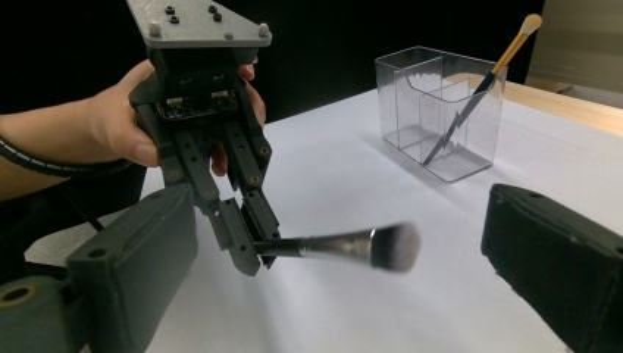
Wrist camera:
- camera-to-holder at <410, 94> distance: 0.312 m
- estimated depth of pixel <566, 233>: 0.062 m
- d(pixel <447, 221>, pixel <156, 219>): 0.250 m
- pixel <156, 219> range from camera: 0.073 m
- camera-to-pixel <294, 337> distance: 0.212 m
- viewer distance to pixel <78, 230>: 1.623 m
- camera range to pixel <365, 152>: 0.389 m
